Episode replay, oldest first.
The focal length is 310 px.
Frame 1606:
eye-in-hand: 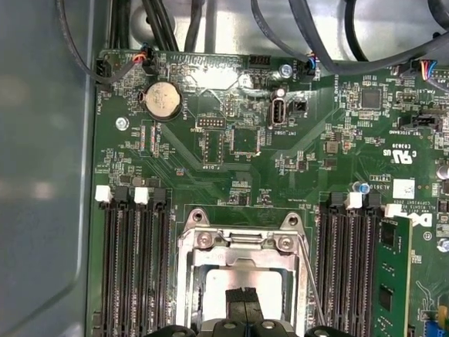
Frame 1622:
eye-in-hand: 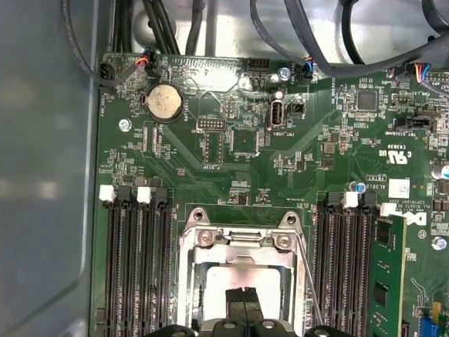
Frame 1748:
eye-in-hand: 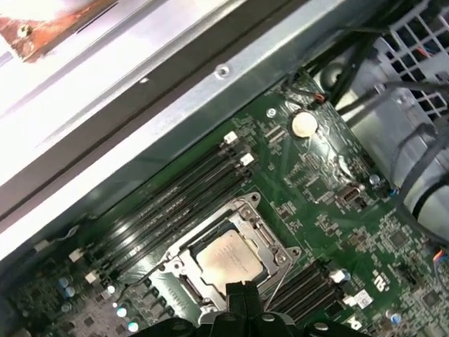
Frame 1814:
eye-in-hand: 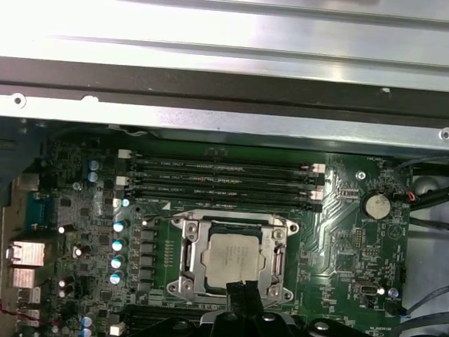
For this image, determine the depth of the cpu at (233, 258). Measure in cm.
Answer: 23.8 cm
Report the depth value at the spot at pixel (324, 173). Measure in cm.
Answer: 23.3 cm
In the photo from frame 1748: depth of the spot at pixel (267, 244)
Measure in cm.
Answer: 24.1 cm
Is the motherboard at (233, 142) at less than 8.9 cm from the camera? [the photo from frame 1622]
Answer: no
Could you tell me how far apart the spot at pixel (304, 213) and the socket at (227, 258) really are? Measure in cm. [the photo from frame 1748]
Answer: 7.2 cm
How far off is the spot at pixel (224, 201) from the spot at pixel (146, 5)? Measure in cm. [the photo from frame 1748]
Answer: 18.2 cm
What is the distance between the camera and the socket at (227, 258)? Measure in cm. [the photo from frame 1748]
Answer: 23.8 cm
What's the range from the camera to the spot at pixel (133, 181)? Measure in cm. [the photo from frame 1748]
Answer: 23.6 cm
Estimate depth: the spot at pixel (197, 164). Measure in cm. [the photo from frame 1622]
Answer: 18.4 cm
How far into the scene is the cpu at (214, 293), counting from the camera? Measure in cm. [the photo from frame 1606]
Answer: 16.9 cm
